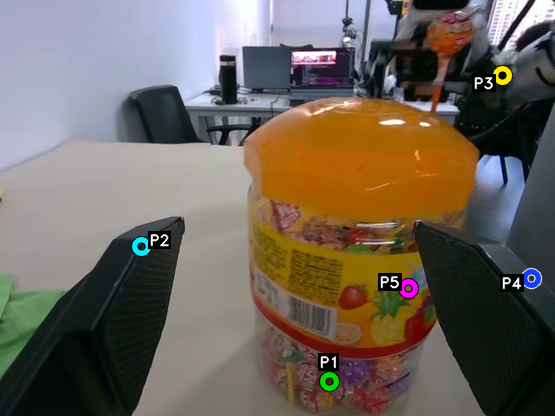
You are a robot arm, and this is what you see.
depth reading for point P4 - 0.06m
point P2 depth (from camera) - 0.07m
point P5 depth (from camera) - 0.17m
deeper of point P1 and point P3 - point P3
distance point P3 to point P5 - 0.37m
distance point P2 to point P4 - 0.08m
